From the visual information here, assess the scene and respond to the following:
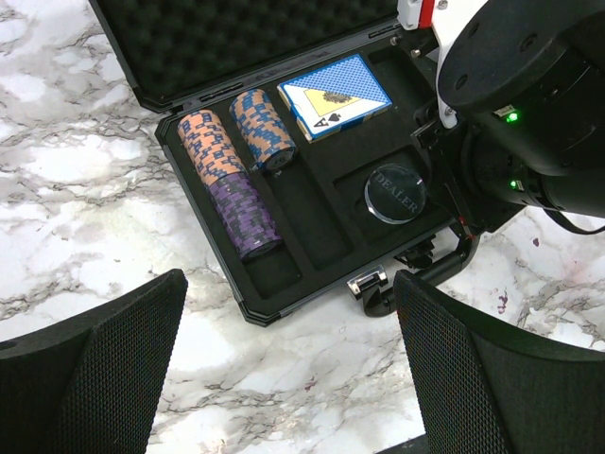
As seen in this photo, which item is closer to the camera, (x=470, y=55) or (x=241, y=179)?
(x=470, y=55)

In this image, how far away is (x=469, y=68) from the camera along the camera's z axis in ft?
0.474

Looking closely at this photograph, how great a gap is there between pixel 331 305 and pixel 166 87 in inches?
10.26

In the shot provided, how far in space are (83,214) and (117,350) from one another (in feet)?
1.036

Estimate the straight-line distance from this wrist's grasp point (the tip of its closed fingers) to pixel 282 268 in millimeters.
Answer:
177

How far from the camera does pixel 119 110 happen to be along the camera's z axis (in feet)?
1.275

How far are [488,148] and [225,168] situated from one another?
0.199m

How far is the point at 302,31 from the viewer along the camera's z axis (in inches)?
14.65

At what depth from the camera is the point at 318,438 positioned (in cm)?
33.7

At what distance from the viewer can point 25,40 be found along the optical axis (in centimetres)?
39.5

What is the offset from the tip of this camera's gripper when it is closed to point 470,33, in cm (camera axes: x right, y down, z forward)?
(7.5, -10.1, 0.3)

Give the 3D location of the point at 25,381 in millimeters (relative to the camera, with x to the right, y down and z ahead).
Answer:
(-49, 26, 64)

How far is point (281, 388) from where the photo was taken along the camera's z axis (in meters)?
0.343

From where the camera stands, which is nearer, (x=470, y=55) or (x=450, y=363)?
(x=450, y=363)

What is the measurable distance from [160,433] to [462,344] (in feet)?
1.065

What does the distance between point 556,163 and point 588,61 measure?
46mm

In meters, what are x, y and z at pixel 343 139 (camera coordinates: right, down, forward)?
(0.036, -0.087, 0.349)

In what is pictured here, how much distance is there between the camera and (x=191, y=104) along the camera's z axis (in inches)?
13.62

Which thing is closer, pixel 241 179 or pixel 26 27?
pixel 241 179

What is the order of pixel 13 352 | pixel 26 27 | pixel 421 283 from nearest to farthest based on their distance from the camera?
pixel 13 352
pixel 421 283
pixel 26 27

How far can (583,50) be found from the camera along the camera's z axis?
0.113 metres

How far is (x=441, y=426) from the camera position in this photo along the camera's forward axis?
0.099m

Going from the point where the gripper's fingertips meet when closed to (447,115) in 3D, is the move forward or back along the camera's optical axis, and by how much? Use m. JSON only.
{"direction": "forward", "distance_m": 0.085}

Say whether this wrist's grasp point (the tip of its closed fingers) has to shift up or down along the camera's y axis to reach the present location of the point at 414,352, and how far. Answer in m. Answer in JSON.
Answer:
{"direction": "down", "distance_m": 0.021}

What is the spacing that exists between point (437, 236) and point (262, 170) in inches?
7.81

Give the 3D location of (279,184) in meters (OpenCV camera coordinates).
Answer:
(-0.025, -0.044, 0.350)

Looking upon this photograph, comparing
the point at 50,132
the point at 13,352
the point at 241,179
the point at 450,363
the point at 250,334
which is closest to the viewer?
the point at 13,352
